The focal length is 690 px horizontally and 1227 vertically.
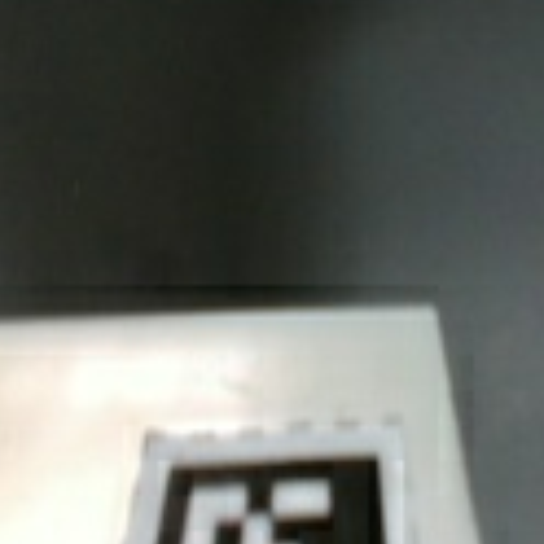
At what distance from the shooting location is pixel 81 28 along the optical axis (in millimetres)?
123

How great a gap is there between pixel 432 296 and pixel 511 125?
23mm

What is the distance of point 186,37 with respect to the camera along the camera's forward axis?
0.12 m

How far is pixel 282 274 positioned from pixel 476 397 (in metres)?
0.04

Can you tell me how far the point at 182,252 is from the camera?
131 mm

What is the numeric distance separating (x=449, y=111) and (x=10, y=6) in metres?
0.08

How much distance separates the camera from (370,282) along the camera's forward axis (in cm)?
13.0

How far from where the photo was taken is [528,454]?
13.6 cm

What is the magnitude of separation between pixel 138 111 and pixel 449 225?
0.06 metres

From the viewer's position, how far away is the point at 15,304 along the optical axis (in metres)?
0.14

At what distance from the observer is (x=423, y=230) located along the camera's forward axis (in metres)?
0.13

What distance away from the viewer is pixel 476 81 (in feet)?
0.39

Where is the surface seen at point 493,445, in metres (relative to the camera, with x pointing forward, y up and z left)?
(0.136, -0.020, -0.045)

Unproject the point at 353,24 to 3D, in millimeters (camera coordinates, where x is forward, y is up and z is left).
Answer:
(119, 24, -14)

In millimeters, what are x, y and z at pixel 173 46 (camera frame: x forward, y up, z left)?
(123, 22, 17)

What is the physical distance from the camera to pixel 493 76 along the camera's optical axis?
11.9 cm

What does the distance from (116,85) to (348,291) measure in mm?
47
